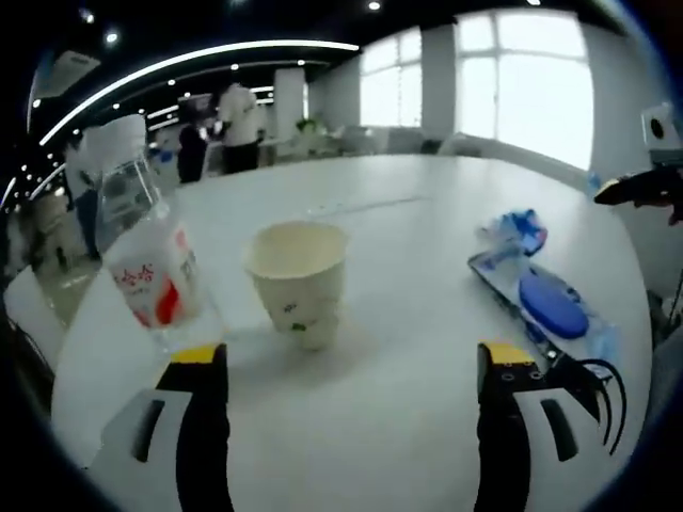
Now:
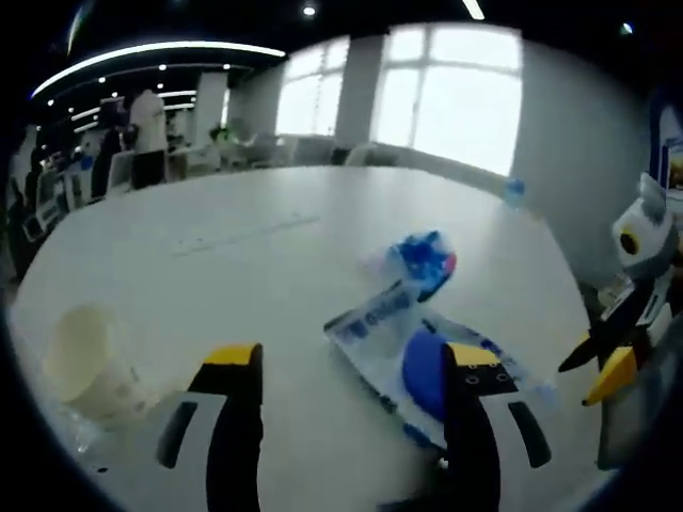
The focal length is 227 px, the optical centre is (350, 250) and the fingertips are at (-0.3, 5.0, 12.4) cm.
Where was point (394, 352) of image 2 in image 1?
[513, 282]
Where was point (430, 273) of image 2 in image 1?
[529, 240]
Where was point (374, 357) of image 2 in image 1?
[501, 283]
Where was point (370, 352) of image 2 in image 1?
[498, 280]
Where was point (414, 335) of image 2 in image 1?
[523, 276]
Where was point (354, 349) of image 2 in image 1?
[489, 276]
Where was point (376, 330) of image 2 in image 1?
[500, 267]
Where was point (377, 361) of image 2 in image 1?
[503, 285]
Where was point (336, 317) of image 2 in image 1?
[476, 254]
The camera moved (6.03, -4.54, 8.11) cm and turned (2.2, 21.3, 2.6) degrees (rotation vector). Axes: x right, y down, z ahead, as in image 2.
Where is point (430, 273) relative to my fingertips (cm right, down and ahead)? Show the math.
Match in image 1: (529, 240)
Lens distortion: too large to triangulate
Depth ≈ 28.7 cm
Right of the camera ≈ 10.6 cm
Down from the camera ≈ 3.1 cm
From the fingertips = (right, down, depth) − fingertips = (10.6, 3.1, 28.7) − (-0.3, 5.0, 12.4) = (10.9, -1.9, 16.3) cm
Between the fingers? no
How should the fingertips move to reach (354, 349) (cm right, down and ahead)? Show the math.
Match in image 1: (489, 276)
Lens distortion: noticeable, but triangulation still works here
Without the rotation = (489, 276) rotated by (-2.2, -21.3, -2.6) degrees = (392, 277)
Parallax in y = 277 − 349 = -72 px
Pixels from centre = 277 − 250 = 27 px
Depth = (focal length × move down − pixels from centre × move ahead) / parallax = (227 × (-4.54) − 27 × 8.11) / (-72) = (-1030.58 − 218.97) / (-72) = -1249.55 / (-72) = 17.4 cm
Right of the camera ≈ 0.3 cm
Down from the camera ≈ 8.1 cm
From the fingertips = (right, down, depth) − fingertips = (0.3, 8.1, 17.4) − (-0.3, 5.0, 12.4) = (0.6, 3.1, 5.0) cm
Between the fingers? no
